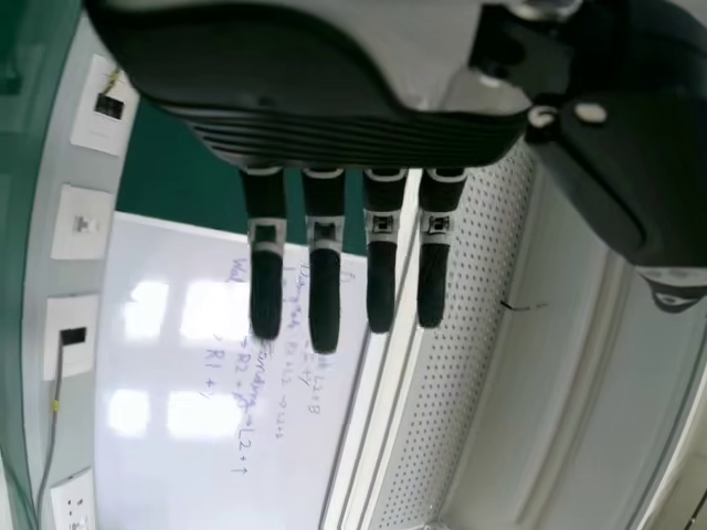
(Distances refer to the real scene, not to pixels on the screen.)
The point at (x=23, y=416) and the point at (x=335, y=515) sit about 0.605 m from each other.
From where the picture was taken, the point at (x=53, y=195) is about 0.376 m away.
The camera's distance to the point at (x=187, y=331) is greater than its distance to the point at (x=23, y=416) by 0.182 m.
The estimated depth of the point at (x=335, y=515) from the camera is 0.755 m.
Depth-wise, of the point at (x=60, y=360) and the point at (x=192, y=176), the nearer is the point at (x=60, y=360).
The scene depth at the point at (x=74, y=427) is 0.461 m.
Going straight from the point at (x=187, y=331) to the point at (x=192, y=176) covers 0.218 m.
